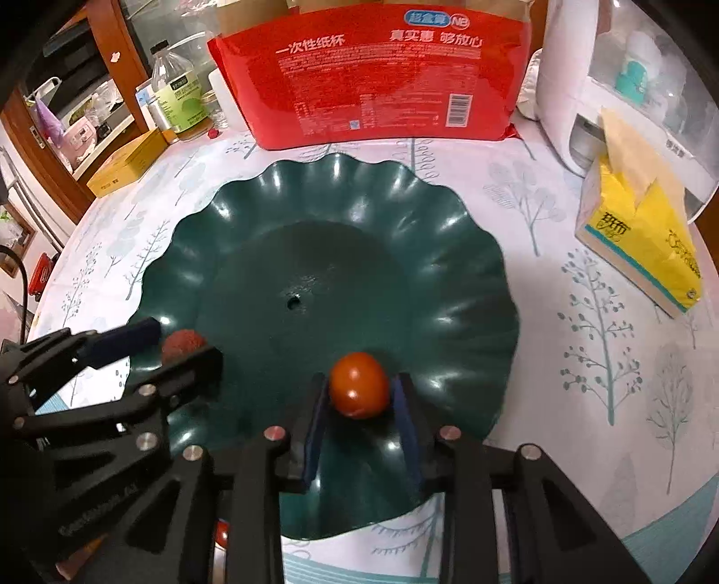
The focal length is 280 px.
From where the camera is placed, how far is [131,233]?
0.233 m

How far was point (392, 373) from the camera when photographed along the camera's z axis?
0.440 ft

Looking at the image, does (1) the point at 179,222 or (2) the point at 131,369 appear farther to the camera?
(1) the point at 179,222

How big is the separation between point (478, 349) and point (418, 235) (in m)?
0.080

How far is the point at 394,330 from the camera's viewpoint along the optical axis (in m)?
0.144

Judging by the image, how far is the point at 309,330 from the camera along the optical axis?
0.489 ft

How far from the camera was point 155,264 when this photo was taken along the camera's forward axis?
0.162 m

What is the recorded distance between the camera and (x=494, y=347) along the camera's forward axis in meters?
0.118

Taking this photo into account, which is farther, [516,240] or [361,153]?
[361,153]

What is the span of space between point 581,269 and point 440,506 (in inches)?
7.25

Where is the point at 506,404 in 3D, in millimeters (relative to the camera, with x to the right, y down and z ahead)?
(77, 51, 125)

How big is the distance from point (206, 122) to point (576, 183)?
0.515 metres

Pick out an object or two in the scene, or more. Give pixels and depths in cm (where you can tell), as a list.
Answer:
- yellow tissue pack (643, 238)
- white appliance (629, 90)
- small red tomato (358, 384): 11.0 cm

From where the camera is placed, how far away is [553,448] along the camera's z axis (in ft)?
0.360

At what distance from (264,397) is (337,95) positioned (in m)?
0.242

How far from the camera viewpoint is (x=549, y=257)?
0.161 m

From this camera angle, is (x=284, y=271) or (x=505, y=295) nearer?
(x=505, y=295)

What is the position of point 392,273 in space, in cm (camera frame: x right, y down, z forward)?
(1.8, -2.1, 15.9)
